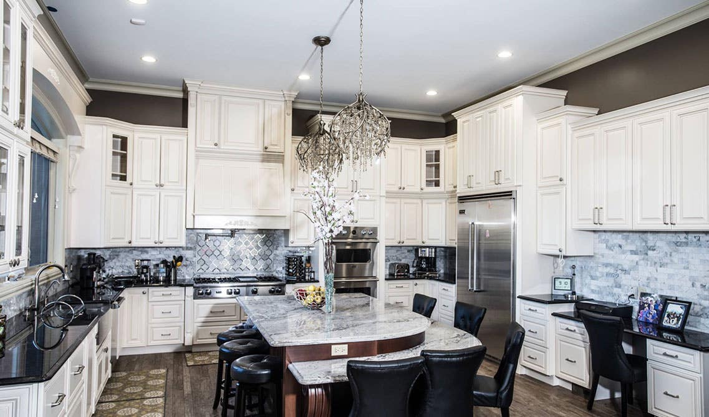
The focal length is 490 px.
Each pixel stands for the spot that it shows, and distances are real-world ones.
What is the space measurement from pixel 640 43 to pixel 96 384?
5.69 meters

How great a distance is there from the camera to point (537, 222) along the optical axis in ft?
17.5

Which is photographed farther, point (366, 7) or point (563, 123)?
point (563, 123)

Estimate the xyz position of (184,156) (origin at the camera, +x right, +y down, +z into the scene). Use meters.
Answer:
(-2.16, -0.66, 6.20)

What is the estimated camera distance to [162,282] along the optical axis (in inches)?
241

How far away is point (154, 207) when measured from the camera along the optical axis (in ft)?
20.0

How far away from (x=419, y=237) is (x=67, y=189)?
4629 mm

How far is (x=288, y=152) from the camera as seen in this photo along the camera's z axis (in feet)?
21.2

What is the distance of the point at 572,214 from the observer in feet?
16.2

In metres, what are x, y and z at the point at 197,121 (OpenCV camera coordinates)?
(-1.98, -1.10, 6.14)

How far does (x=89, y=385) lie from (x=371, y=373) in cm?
248

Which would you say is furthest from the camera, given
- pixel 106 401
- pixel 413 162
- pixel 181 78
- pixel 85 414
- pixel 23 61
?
pixel 413 162

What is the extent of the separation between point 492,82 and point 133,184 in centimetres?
460

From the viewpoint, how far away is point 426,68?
5.53 m

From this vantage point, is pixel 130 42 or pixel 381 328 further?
pixel 130 42

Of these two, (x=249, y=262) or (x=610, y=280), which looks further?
(x=249, y=262)

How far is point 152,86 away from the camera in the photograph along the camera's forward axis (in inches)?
249

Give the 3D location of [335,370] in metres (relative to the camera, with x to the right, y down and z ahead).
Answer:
(-0.11, 0.95, 2.86)

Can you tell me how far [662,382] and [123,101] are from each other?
21.4 feet

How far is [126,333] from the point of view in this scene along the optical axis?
5754 mm

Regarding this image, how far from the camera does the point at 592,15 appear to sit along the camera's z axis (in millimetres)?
4102

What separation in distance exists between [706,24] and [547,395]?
352 centimetres

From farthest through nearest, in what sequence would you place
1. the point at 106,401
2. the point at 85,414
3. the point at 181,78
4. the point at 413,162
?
the point at 413,162, the point at 181,78, the point at 106,401, the point at 85,414
